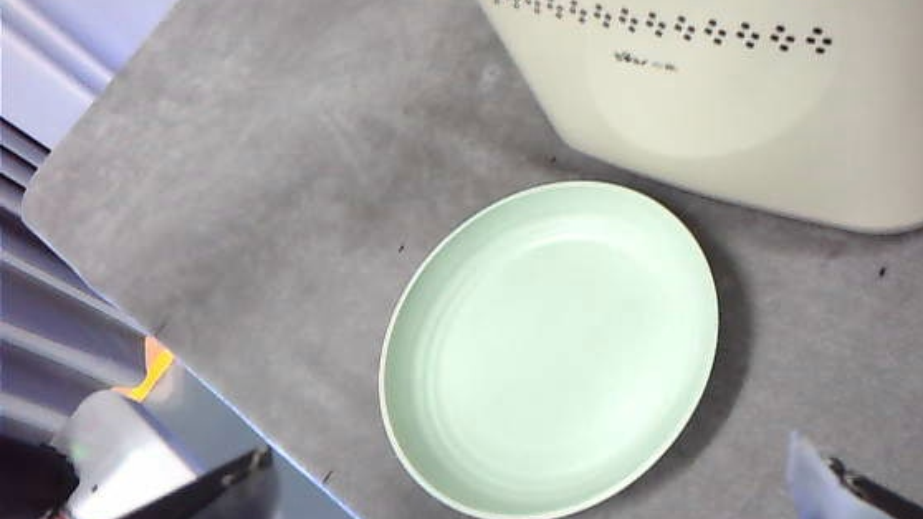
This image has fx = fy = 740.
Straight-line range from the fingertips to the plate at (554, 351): 28.6 centimeters.
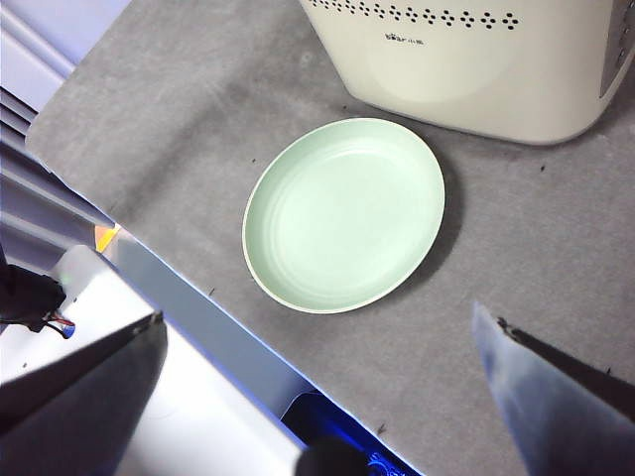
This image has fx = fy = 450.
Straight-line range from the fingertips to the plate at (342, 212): 30.1 centimeters.
